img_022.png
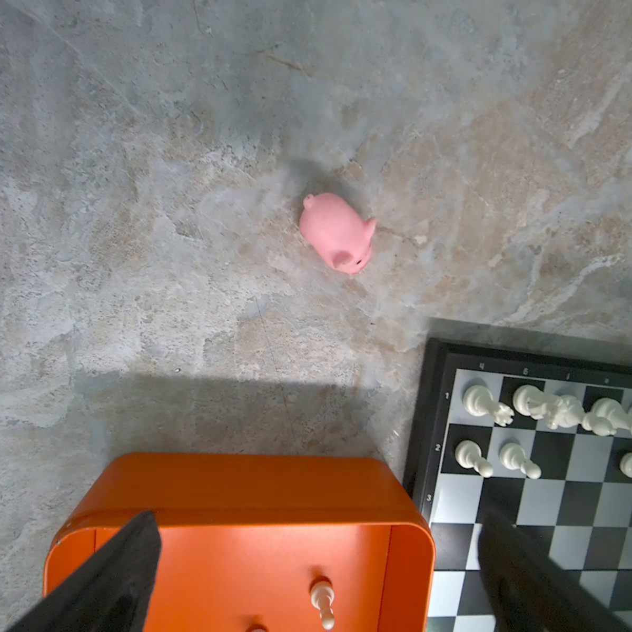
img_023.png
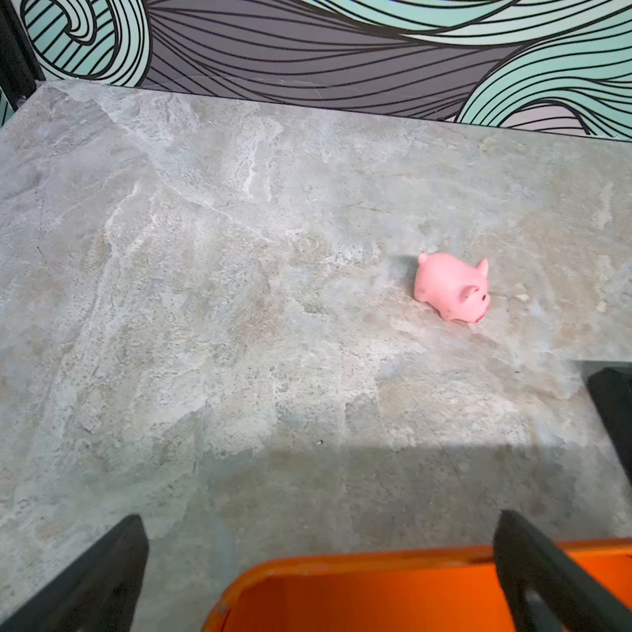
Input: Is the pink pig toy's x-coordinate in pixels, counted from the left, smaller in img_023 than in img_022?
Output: no
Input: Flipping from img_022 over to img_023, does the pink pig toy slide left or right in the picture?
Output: right
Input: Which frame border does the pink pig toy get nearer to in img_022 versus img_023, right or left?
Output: left
